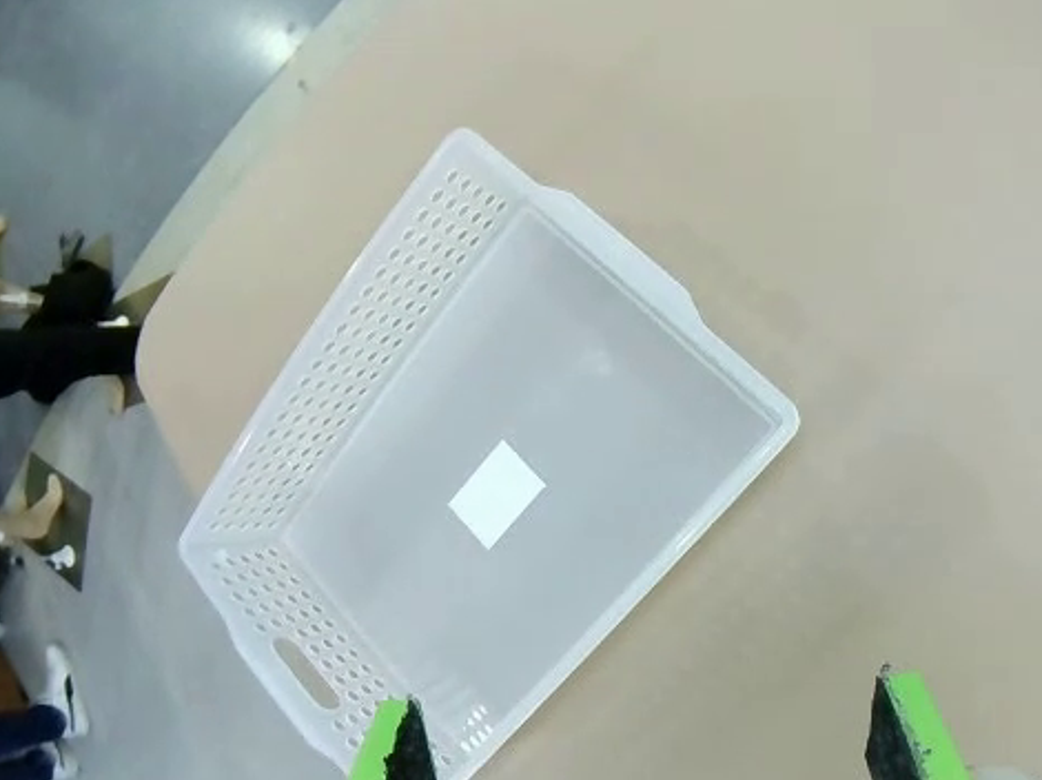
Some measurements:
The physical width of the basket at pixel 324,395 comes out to 0.213 metres.
